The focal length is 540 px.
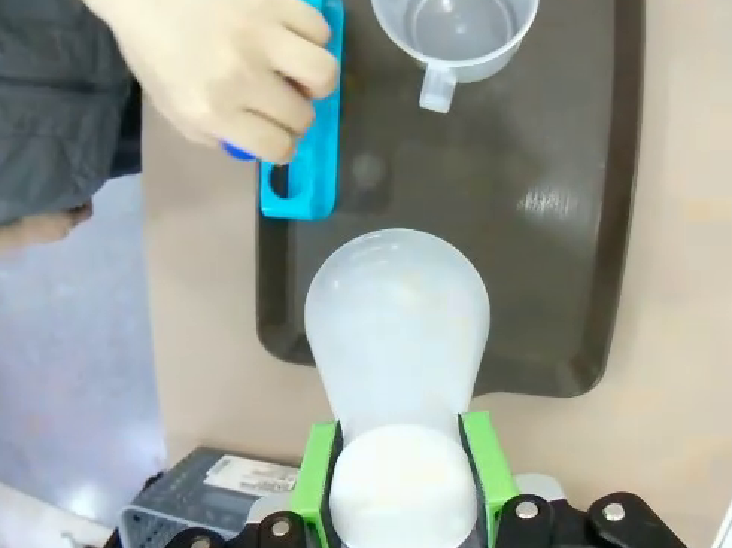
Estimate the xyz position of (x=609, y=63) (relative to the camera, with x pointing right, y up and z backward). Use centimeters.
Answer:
(18.6, 16.3, -36.5)

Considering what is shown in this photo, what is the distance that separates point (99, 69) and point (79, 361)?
4.855ft

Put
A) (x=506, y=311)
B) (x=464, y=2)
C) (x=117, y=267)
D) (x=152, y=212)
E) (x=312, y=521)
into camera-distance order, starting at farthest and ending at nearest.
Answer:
(x=117, y=267), (x=152, y=212), (x=506, y=311), (x=464, y=2), (x=312, y=521)

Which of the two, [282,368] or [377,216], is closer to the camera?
[377,216]

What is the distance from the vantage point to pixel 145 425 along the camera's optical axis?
1.682 meters

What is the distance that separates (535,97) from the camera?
1.257ft

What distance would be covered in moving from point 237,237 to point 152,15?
258 millimetres

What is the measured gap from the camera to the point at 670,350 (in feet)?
1.346

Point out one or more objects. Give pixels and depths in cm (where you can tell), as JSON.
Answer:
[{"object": "black tray", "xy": [546, 234], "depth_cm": 40.6}, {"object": "clear measuring beaker", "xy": [455, 3]}, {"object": "translucent white conical flask", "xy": [397, 340], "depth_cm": 17.4}, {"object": "blue tube rack", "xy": [303, 160]}]

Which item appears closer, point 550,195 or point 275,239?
point 550,195

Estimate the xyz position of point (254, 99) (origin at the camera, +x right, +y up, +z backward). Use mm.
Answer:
(-53, 84, -245)

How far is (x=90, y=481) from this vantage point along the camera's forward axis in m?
1.830

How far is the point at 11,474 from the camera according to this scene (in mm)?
1952

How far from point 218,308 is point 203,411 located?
0.115 m

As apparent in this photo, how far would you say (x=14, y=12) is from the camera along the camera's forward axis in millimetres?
369

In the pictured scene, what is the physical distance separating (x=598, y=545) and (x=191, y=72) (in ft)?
0.784

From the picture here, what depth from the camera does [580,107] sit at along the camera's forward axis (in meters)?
0.378

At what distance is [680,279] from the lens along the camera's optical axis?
396mm
